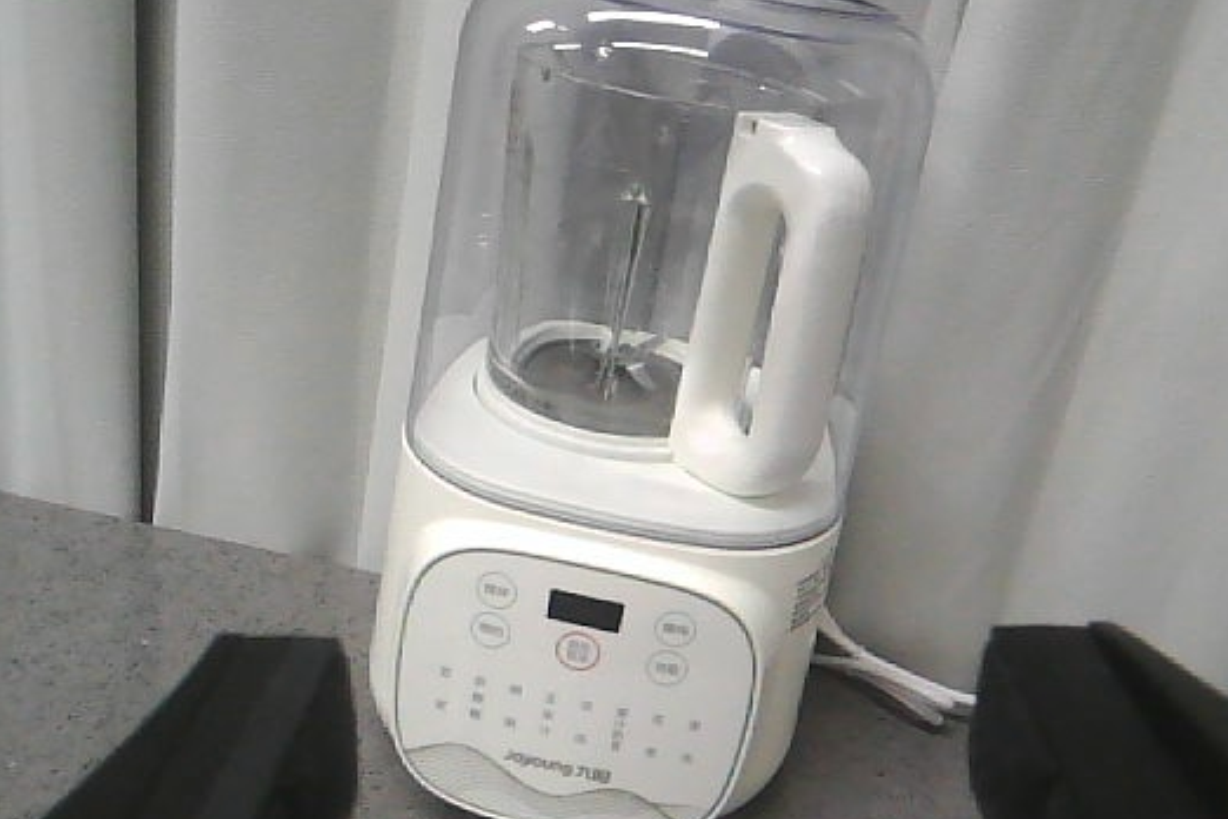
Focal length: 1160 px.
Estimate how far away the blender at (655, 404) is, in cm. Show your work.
Physical size: about 20.2 cm
Opposite edges: (418, 370), (853, 434)
Apparent size = sqrt((853 - 418)^2 + (434 - 370)^2) = 440 px
Depth = focal length * physical size / apparent size = 1160 * 20.2 / 440 = 53.3 cm
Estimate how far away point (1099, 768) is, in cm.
8.8
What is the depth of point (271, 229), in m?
0.625
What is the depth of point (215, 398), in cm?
65.9
